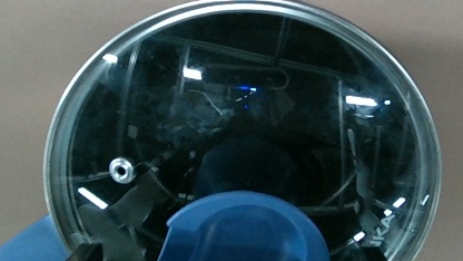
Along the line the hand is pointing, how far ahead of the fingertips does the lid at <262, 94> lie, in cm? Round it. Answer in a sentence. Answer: Along the gripper's pointing direction, the lid at <262, 94> lies ahead of the fingertips by 4 cm.
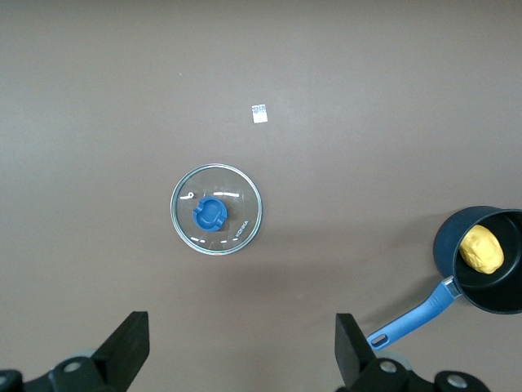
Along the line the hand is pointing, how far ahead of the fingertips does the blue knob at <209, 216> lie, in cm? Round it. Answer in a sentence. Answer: Along the gripper's pointing direction, the blue knob at <209, 216> lies ahead of the fingertips by 38 cm.
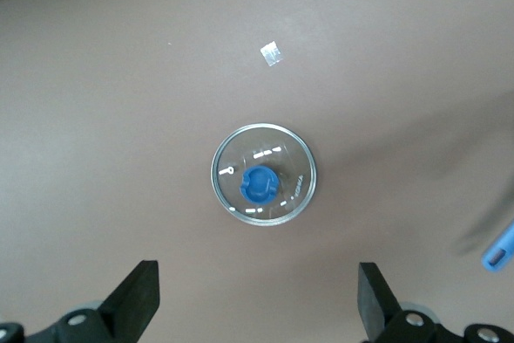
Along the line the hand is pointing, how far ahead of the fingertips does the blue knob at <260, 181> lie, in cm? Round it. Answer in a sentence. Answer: Along the gripper's pointing direction, the blue knob at <260, 181> lies ahead of the fingertips by 34 cm.
